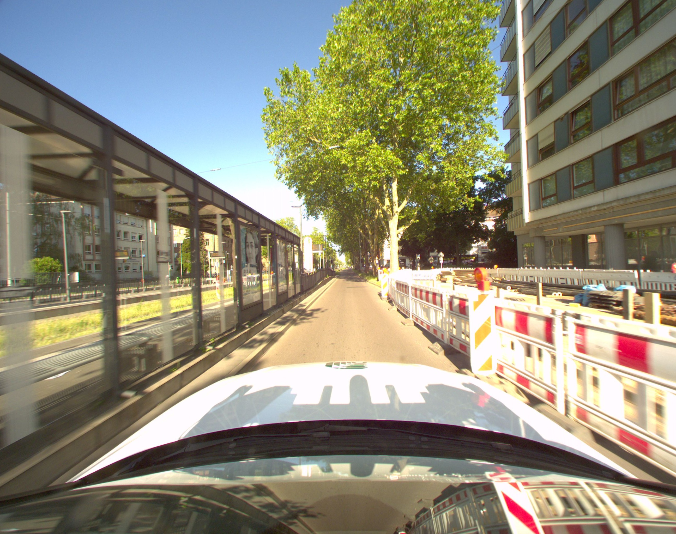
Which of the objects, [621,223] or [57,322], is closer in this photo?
[57,322]

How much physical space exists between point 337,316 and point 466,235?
111ft

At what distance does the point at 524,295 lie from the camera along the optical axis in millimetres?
11931

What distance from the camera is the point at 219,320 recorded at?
4.89 m

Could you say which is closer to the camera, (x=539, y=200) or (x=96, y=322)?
(x=96, y=322)

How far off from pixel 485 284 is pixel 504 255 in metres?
25.9

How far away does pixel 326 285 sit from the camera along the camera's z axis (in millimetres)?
20833

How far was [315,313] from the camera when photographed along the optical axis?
8.57 metres

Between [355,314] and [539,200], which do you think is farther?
[539,200]

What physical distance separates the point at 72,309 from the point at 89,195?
32.9 ft

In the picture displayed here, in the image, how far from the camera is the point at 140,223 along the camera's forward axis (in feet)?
183

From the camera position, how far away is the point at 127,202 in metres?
4.65

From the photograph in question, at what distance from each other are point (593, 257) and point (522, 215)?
15.7ft

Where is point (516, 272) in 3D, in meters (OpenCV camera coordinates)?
(11.12, 0.41, 16.18)

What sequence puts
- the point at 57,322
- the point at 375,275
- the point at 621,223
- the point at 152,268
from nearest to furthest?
the point at 57,322, the point at 621,223, the point at 375,275, the point at 152,268

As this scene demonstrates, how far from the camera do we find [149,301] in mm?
7827

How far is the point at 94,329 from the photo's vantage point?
709 centimetres

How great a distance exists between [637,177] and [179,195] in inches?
630

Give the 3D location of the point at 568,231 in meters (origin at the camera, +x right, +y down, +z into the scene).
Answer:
(12.70, -1.90, 14.19)

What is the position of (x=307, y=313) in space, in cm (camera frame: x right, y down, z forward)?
(-122, 160, 865)

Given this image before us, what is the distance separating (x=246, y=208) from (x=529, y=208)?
17.8 meters

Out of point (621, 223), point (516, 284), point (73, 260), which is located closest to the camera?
point (621, 223)

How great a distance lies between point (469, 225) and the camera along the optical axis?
3454 centimetres
